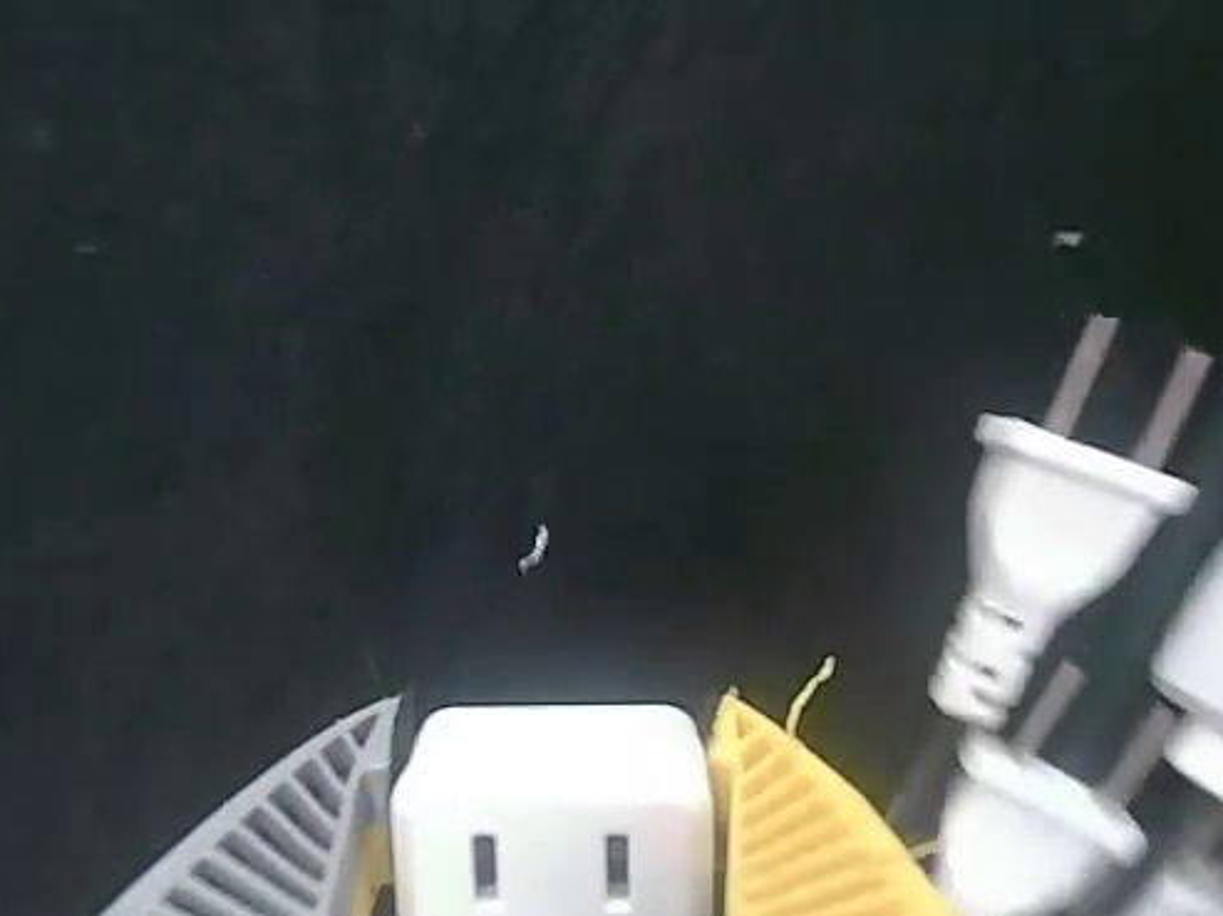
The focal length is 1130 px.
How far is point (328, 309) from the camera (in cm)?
15.0
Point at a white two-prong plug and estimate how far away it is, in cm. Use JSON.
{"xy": [1065, 510], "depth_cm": 14.0}
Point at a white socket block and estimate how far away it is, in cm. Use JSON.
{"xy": [551, 830], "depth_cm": 11.0}
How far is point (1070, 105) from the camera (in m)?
0.142
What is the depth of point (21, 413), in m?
0.155
